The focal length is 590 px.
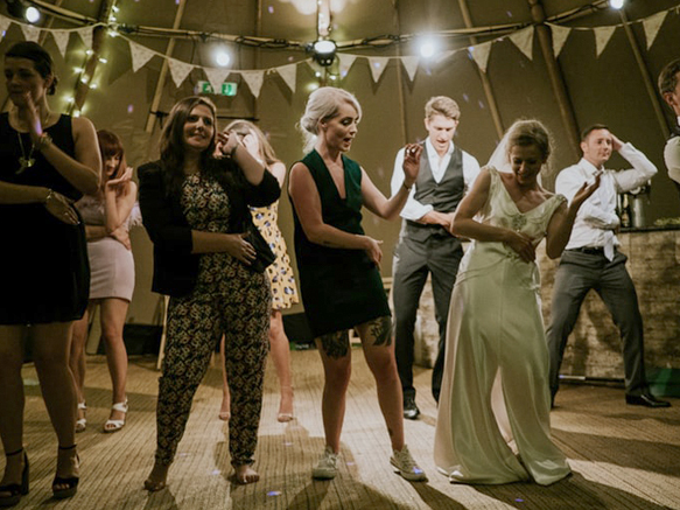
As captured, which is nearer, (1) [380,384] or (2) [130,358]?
(1) [380,384]

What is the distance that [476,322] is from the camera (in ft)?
7.14

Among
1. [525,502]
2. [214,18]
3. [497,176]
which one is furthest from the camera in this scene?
[214,18]

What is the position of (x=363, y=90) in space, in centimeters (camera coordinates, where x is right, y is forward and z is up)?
(24, 605, 168)

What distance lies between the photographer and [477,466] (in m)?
2.07

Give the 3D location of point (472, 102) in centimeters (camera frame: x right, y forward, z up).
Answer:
(132, 587, 151)

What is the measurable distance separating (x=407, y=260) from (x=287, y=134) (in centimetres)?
327

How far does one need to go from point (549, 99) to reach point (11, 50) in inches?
191

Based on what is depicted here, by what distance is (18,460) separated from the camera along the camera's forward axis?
193 centimetres

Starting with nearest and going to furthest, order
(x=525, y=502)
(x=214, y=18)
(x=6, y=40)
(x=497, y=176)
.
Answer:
1. (x=525, y=502)
2. (x=497, y=176)
3. (x=6, y=40)
4. (x=214, y=18)

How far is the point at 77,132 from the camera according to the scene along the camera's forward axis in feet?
6.55

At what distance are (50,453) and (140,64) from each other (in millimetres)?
3850

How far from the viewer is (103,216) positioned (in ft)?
9.82

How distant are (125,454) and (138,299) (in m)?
3.38

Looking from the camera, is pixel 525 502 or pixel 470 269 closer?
pixel 525 502

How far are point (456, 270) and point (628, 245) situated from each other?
1406 millimetres

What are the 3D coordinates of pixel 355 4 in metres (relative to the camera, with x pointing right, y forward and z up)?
(0.15, 5.88, 2.49)

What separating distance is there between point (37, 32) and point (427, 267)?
3.81 m

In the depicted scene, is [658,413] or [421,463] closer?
[421,463]

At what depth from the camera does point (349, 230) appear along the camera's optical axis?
7.02 feet

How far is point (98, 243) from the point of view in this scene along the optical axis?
2988mm

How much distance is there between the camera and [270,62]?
20.0 ft

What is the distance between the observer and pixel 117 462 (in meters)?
2.34
